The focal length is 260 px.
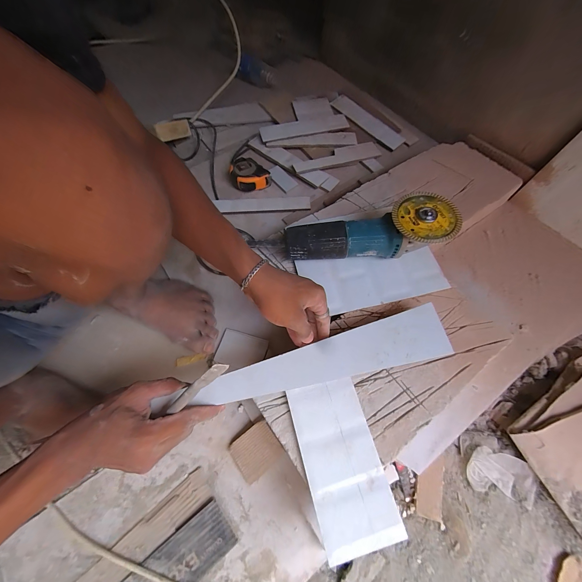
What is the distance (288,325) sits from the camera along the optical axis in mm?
304

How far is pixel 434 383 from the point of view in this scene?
0.386 m

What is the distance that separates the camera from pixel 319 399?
0.369 metres

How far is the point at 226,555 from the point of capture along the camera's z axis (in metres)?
0.368

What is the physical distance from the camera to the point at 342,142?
0.688m

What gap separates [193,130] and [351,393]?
2.584 ft

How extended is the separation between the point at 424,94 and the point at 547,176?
0.366 metres

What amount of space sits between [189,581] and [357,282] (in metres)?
0.494

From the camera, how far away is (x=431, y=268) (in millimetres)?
453

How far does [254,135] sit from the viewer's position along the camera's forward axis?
28.28 inches

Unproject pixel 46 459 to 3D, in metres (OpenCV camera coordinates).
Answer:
(-0.238, 0.164, 0.250)

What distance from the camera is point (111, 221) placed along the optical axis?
14.5 cm

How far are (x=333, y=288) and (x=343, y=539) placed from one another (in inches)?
12.95

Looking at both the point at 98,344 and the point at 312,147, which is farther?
the point at 312,147

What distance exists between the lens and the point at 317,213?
53.2 centimetres

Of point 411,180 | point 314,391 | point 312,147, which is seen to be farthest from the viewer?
point 312,147

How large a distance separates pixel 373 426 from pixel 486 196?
513 millimetres

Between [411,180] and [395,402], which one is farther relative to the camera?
[411,180]

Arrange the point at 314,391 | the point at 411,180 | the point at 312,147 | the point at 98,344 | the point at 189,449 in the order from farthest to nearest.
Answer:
the point at 312,147, the point at 411,180, the point at 98,344, the point at 189,449, the point at 314,391

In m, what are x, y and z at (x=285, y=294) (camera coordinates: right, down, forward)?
(-0.006, 0.004, 0.307)

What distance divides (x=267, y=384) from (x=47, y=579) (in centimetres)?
41.3

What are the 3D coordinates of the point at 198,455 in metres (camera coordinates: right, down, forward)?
(-0.150, 0.267, 0.418)

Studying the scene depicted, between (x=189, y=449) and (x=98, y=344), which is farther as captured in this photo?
(x=98, y=344)
